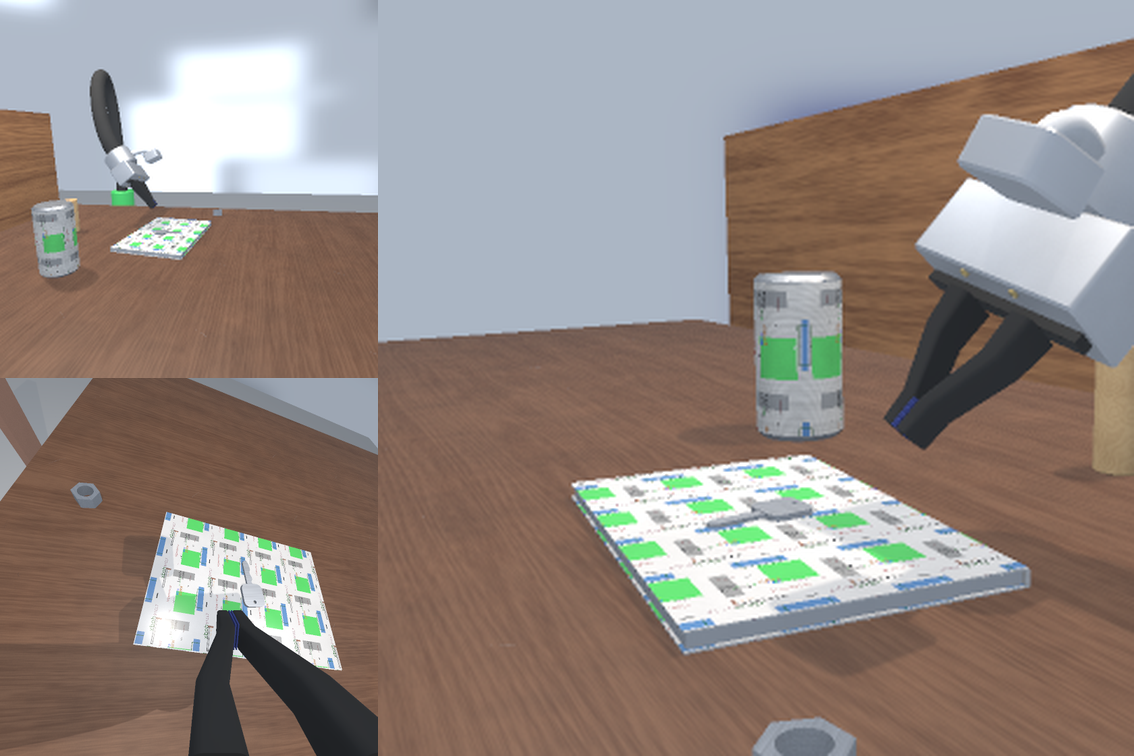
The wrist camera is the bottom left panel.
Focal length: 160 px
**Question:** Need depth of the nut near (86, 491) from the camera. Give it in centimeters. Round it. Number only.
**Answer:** 19

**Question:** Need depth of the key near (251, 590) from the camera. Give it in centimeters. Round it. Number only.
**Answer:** 18

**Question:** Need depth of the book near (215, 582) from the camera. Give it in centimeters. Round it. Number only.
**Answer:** 18

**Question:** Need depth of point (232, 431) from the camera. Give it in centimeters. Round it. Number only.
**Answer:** 36

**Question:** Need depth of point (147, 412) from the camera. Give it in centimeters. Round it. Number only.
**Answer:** 30

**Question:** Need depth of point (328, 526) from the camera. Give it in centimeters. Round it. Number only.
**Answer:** 30

